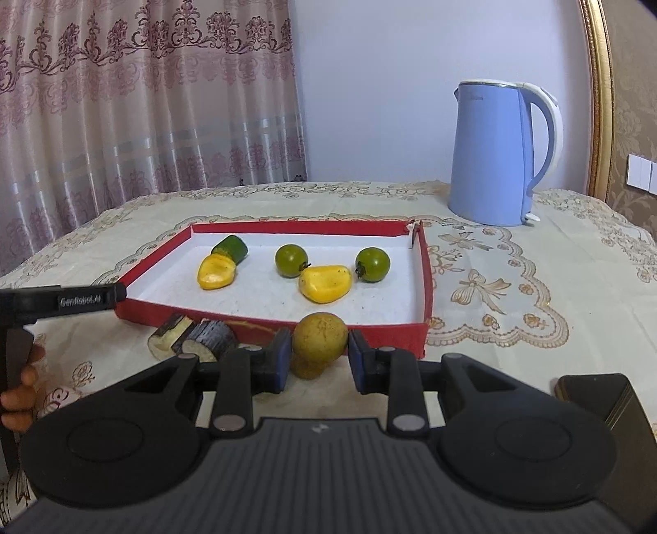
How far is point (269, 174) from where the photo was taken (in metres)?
1.384

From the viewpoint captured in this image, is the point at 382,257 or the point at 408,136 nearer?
the point at 382,257

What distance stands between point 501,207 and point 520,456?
0.467 meters

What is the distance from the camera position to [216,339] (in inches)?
8.33

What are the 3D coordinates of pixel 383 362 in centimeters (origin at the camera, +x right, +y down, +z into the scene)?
(2.1, 3.4, 9.6)

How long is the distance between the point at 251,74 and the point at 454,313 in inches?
51.57

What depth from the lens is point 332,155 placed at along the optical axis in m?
1.352

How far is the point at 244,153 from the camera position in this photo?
1253 mm

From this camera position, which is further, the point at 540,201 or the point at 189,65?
the point at 189,65

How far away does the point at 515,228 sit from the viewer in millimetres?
414

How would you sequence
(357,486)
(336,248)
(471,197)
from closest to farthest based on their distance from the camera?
1. (357,486)
2. (336,248)
3. (471,197)

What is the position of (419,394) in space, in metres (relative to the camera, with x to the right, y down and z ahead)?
(0.025, 0.033, 0.067)

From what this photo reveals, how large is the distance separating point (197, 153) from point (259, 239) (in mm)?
845

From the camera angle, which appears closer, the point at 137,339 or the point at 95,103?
the point at 137,339

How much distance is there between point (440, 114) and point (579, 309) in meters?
1.003

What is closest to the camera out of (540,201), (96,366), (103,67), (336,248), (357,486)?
(357,486)

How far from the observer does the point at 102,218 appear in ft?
2.274

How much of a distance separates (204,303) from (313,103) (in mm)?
1259

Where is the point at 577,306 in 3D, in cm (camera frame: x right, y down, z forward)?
(26.6, 4.8, 22.9)

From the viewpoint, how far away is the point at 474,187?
1.417 feet

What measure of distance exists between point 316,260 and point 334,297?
0.084m

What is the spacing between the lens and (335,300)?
289 mm

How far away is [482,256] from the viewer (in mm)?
339
